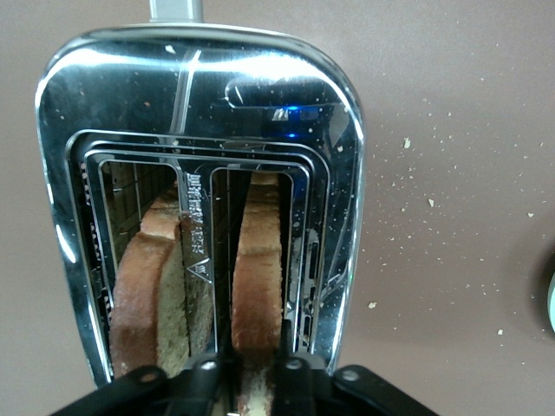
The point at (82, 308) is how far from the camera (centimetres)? Looks like 18.3 centimetres.
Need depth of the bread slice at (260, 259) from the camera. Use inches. I'd say 5.5 inches.
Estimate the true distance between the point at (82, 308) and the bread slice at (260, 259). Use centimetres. About 11.5 centimetres apart.
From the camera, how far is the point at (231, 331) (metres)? Somewhere near 0.145 metres.
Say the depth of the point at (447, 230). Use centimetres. Depth: 34.2 centimetres.
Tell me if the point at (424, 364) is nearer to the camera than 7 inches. No
